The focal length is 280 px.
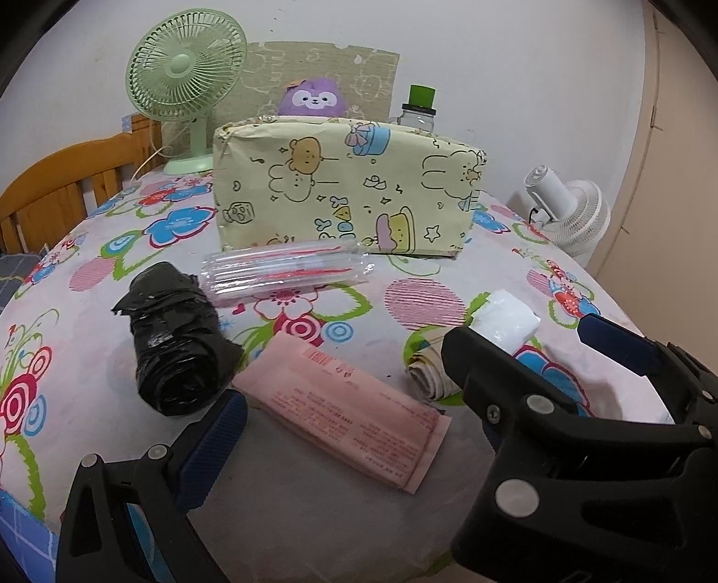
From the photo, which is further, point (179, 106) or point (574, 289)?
point (179, 106)

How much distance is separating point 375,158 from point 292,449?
0.171 metres

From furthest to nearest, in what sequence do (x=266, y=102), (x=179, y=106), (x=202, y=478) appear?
(x=266, y=102) > (x=179, y=106) > (x=202, y=478)

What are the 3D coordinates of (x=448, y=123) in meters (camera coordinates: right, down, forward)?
(0.232, -0.449, 0.630)

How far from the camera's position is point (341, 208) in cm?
19.1

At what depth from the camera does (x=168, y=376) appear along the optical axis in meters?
0.086

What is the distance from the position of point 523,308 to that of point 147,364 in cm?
20.3

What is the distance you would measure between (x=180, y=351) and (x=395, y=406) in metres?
0.090

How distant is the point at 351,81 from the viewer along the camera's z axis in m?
0.531

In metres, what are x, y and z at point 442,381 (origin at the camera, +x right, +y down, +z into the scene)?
(0.038, 0.041, 0.121)

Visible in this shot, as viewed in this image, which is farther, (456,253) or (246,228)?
(456,253)

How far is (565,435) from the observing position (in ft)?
0.131

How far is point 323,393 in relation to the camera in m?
0.111

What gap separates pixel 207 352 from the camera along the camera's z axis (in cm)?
9.9

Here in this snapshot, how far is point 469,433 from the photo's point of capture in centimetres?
11.0

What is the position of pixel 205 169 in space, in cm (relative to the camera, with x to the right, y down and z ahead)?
(-28.0, -22.9, 43.2)

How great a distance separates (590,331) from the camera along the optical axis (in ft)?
0.404

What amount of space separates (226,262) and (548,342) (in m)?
0.221

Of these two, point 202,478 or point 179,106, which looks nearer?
point 202,478

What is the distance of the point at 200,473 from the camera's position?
6.3 centimetres

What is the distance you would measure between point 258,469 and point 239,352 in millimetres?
56

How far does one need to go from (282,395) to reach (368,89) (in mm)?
690

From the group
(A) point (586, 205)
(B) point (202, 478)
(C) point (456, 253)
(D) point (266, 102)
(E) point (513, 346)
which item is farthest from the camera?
(A) point (586, 205)
